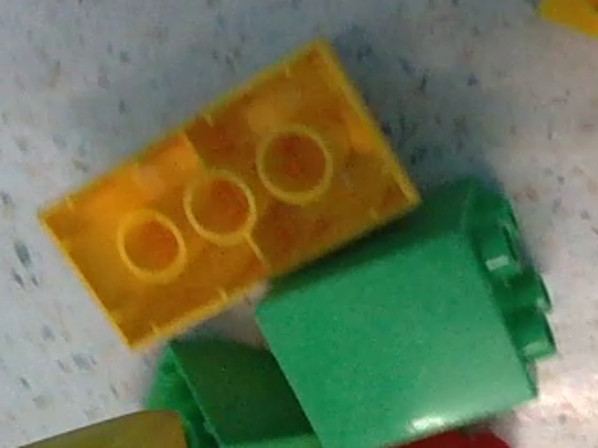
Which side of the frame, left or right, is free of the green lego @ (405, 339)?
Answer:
left
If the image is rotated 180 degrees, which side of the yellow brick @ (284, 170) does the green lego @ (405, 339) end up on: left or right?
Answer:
left
